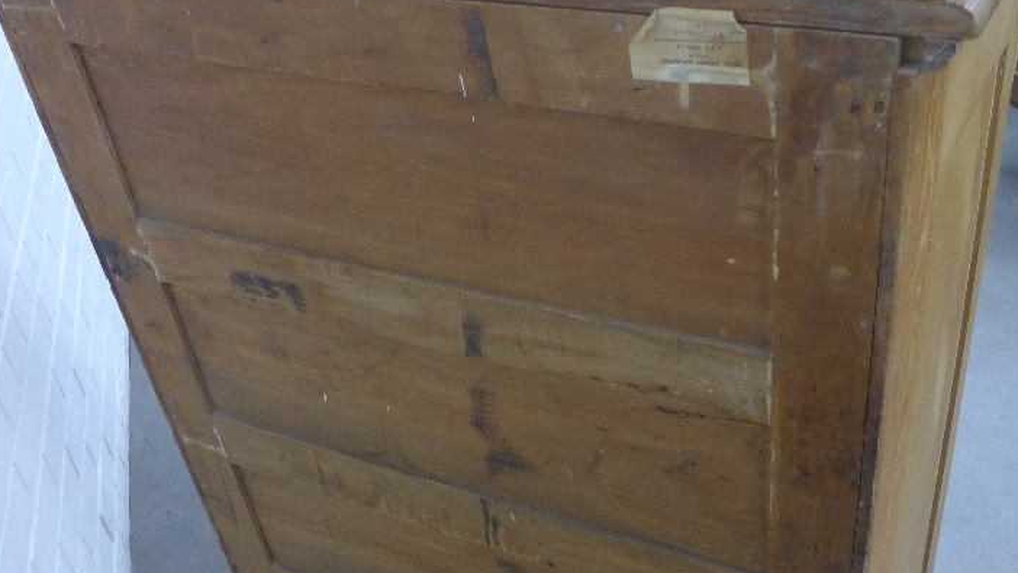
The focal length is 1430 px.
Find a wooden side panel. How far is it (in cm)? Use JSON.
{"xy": [925, 370], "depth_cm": 167.9}
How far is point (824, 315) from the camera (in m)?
1.43
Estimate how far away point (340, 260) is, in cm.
162.8
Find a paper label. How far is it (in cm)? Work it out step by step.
Position in the image: (690, 48)
Endpoints: (631, 47), (746, 50)
Span in pixels = sqrt((746 - 631)^2 + (50 - 47)^2) = 115 px
Physical span ≈ 10.8 cm
Distance = focal length * physical span / span in pixels = 1430 * 10.8 / 115 = 134.3 cm
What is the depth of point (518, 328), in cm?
157.4
